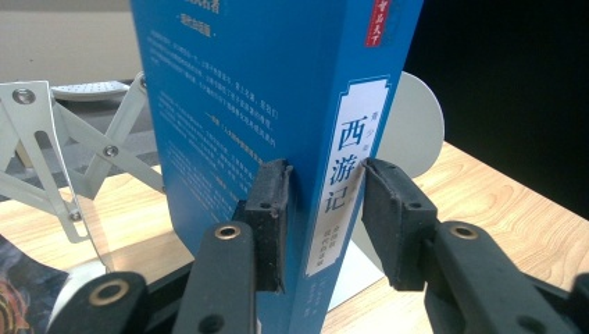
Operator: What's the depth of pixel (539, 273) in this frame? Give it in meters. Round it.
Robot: 0.30
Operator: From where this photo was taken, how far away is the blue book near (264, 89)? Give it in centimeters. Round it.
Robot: 9
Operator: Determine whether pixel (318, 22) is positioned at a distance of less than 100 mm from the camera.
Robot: yep
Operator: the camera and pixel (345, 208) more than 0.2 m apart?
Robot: nope
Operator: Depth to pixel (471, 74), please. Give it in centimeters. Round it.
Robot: 103
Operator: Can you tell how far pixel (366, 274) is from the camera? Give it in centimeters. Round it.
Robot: 27
